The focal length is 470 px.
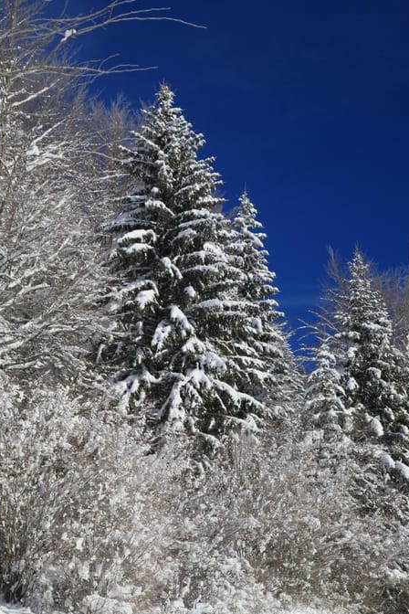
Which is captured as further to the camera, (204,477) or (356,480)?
(356,480)

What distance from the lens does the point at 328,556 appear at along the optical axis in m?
7.54

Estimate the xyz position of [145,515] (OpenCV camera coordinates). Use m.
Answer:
(-0.62, 2.21, 5.00)

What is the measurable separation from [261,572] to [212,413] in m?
5.27

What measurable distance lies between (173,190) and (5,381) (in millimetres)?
8544

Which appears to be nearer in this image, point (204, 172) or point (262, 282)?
point (204, 172)

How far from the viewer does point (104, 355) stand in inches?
487

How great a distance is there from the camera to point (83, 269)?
886cm

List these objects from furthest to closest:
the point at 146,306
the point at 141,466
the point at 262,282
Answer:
1. the point at 262,282
2. the point at 146,306
3. the point at 141,466

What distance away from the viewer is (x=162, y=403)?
1178 cm

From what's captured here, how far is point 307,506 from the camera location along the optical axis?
7.71m

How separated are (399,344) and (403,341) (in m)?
0.66

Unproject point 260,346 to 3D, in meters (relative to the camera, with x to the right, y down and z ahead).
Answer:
(1.94, 1.37, 16.15)

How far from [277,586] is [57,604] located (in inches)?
147

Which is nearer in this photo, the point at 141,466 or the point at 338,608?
the point at 141,466

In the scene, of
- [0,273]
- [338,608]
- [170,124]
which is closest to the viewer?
[0,273]

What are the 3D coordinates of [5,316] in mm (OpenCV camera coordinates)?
(-4258, 203, 10087)

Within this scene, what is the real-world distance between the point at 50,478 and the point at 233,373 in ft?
28.0

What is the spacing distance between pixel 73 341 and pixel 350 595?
776 centimetres

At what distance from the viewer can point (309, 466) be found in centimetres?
942

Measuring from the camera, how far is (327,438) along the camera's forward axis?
12660 mm

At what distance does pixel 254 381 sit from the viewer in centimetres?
1382

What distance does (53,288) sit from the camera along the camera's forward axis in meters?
9.56
